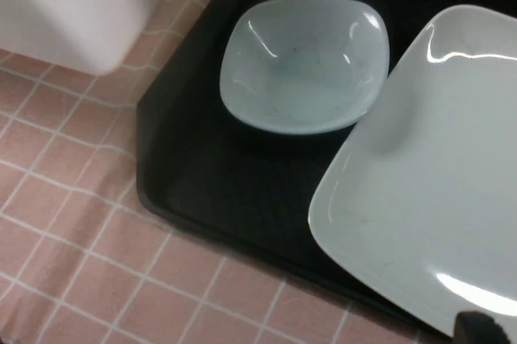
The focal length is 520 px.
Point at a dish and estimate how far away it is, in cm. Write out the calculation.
Pixel: (303, 63)
Edge pixels: (221, 67), (388, 67)
Apparent size = 388 − 221 = 167 px
True size ≈ 12.9 cm
Distance from the camera = focal length × true size / apparent size = 520 × 12.9 / 167 = 40.2 cm
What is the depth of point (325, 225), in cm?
34.9
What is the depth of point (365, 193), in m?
0.368
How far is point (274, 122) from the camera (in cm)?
38.2
